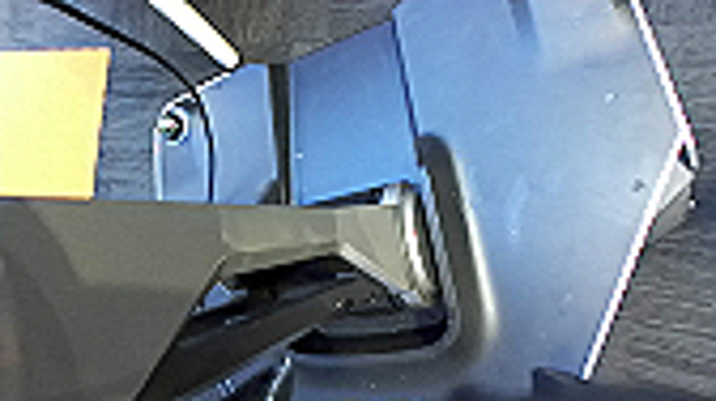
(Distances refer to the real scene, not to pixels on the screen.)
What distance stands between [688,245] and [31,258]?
0.717 metres

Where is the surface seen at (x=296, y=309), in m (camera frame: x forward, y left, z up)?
(0.211, 0.029, -0.060)

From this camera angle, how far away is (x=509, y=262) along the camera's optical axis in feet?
1.211

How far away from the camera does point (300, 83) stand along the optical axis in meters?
0.554

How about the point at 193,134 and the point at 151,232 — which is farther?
the point at 193,134

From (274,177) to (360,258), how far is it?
0.264 metres

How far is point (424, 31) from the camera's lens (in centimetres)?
44.0

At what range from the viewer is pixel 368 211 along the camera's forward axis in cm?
29.5

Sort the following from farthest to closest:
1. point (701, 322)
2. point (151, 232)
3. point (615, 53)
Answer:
point (701, 322)
point (615, 53)
point (151, 232)

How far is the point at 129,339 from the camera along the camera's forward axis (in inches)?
4.49

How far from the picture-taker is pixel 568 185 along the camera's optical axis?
14.06 inches

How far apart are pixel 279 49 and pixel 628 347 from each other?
0.868 meters

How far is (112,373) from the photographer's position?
10.8cm

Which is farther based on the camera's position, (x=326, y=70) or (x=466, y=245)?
(x=326, y=70)

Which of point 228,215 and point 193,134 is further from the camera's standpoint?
point 193,134

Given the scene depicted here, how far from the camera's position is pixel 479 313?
37.3cm

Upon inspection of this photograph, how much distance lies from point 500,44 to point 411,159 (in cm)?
15.7

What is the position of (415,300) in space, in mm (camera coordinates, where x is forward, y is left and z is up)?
(346, -63, -90)

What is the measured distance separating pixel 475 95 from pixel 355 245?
24.2 centimetres

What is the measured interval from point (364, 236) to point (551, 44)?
29.1 centimetres

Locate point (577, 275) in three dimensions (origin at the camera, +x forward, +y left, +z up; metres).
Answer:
(0.343, -0.213, -0.066)

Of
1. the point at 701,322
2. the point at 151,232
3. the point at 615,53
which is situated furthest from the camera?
the point at 701,322

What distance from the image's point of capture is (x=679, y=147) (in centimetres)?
32.5
